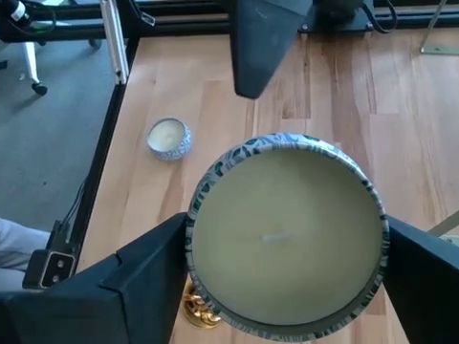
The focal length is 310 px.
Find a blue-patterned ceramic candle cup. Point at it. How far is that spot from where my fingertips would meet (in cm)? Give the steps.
Where the fingertips would meet: pixel (287, 225), depth: about 10.9 cm
Blue-patterned ceramic candle cup: pixel (288, 232), depth: about 9.4 cm
Forward = object depth - fingertip depth = 9.4 - 10.9 = -1.5 cm
Right of the fingertips: about -0.1 cm
Down from the fingertips: about 0.0 cm
Total distance = sqrt(forward^2 + right^2 + down^2) = sqrt((-1.5)^2 + (-0.1)^2 + 0.0^2) = 1.5 cm
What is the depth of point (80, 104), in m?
1.630
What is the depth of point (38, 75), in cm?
174.9
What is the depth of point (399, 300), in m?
0.088
